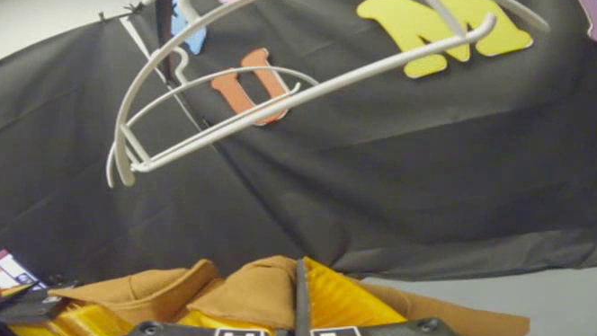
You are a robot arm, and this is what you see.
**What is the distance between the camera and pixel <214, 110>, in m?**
0.934 metres

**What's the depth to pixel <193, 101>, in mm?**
907 millimetres

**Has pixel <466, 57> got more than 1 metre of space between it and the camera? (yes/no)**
no

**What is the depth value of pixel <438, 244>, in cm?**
99.2 centimetres

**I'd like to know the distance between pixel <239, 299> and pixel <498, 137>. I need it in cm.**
85.3 centimetres

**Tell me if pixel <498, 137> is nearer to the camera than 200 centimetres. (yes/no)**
yes

